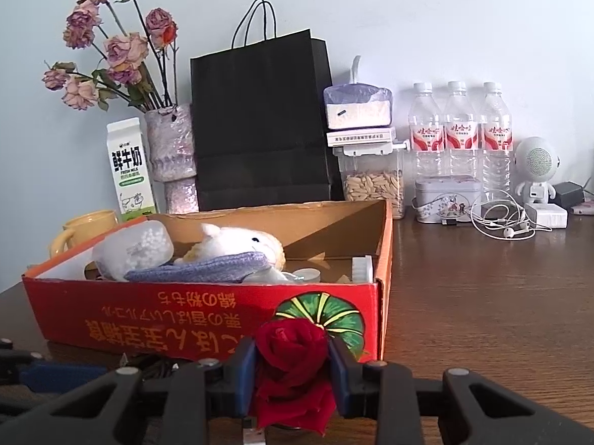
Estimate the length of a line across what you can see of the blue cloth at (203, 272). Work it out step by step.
True size ≈ 9.0 cm
Edges: (140, 281), (269, 263)
Apparent size = √((269 − 140)² + (281 − 263)²) = 130 px
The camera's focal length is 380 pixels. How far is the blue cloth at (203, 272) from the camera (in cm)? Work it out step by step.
Depth = focal length × true size / apparent size = 380 × 9.0 / 130 = 26.3 cm
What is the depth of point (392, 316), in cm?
30.5
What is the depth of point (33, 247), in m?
1.15
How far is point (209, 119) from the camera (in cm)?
64.8
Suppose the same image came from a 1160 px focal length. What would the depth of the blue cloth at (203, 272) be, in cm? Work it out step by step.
Depth = focal length × true size / apparent size = 1160 × 9.0 / 130 = 80.3 cm
